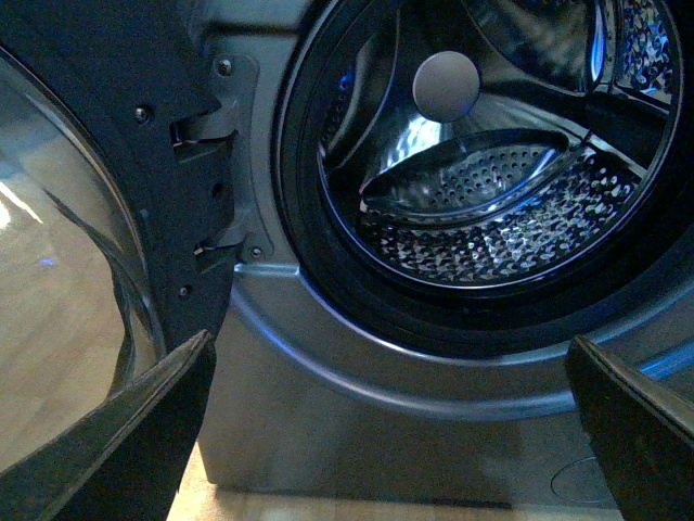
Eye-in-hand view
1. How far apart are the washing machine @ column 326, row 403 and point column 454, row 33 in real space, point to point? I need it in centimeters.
56.9
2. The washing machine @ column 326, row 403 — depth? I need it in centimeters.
47.3
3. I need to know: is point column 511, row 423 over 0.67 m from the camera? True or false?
false
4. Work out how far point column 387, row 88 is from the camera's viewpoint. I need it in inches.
27.7
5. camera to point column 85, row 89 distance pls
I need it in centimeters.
20.2
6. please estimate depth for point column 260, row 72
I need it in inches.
11.6
